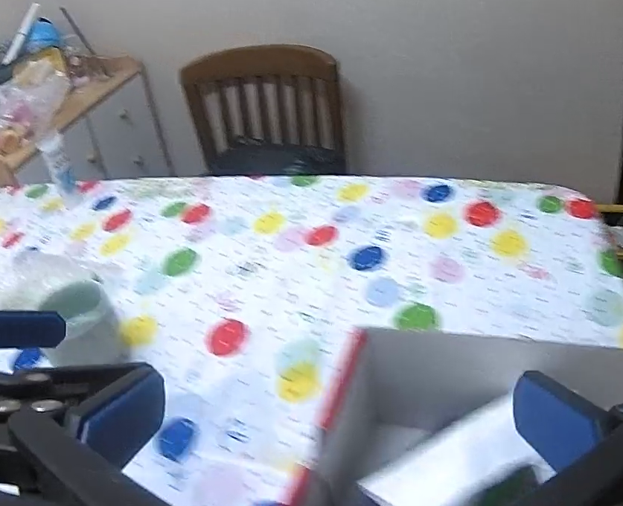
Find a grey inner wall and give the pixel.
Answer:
(538, 365)

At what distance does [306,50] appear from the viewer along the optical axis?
1.234m

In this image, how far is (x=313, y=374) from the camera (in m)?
0.479

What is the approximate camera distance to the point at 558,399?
105mm

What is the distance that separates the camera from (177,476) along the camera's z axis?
0.408 m

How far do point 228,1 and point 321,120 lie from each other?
15.19 inches

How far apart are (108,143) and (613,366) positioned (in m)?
1.244

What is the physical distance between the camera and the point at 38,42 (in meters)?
1.283

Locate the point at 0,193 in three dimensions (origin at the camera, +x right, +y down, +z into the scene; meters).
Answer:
(-0.593, -0.111, 0.934)

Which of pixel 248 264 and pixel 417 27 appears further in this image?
pixel 417 27

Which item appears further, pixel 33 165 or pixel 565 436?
pixel 33 165

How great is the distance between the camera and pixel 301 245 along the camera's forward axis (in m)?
0.639

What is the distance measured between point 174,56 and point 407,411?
1.256m

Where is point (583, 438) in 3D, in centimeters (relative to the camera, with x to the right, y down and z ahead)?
(5.1, 3.5, 9.1)

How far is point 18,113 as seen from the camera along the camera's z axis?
1.038m

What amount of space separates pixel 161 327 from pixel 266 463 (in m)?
0.210

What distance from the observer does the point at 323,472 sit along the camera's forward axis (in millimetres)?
307

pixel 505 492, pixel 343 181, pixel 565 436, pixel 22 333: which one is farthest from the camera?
pixel 343 181

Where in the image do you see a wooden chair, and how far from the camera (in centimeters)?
(264, 103), 140.8 centimeters
